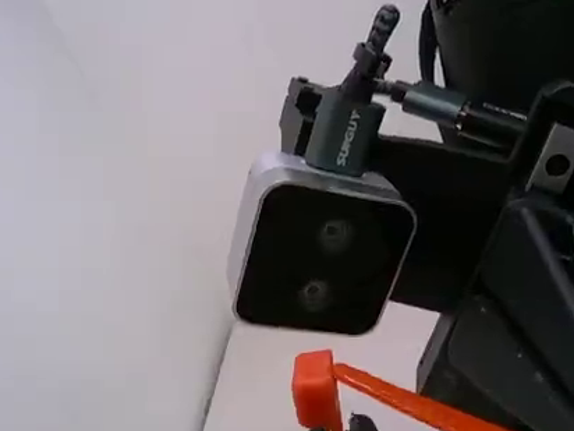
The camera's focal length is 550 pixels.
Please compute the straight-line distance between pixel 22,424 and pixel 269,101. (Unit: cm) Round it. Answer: About 59 cm
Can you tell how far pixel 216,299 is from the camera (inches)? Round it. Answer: About 41 in
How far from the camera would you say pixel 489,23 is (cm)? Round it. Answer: About 20 cm
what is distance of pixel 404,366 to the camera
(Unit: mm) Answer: About 711 mm
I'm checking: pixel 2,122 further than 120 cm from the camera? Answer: No
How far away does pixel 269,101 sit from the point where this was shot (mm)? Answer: About 917 mm
